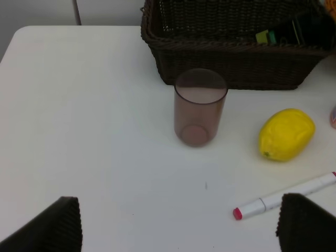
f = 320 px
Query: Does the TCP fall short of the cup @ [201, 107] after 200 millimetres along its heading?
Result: yes
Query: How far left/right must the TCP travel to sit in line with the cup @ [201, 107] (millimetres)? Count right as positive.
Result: 34
